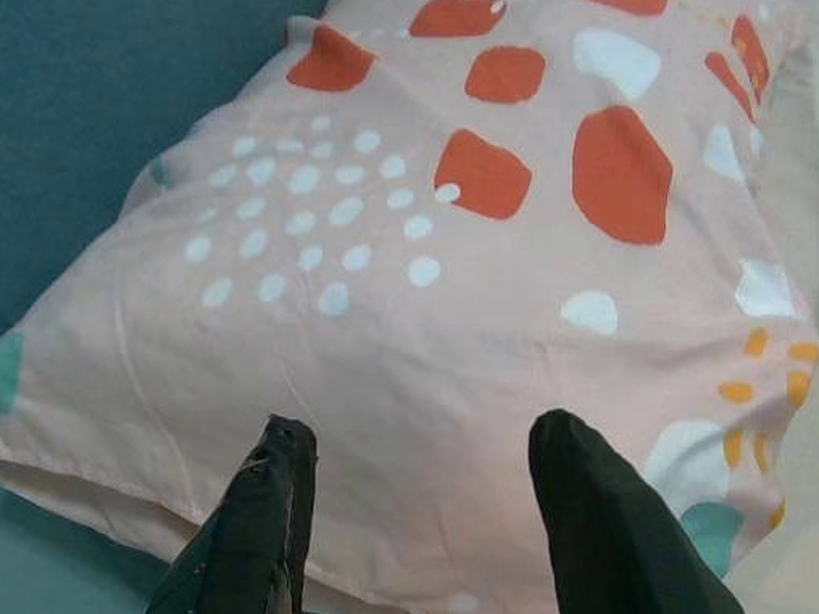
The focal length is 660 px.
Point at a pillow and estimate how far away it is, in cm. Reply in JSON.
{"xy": [476, 282], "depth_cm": 25.9}
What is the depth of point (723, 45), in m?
0.374
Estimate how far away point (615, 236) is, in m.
0.273
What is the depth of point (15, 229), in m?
0.343
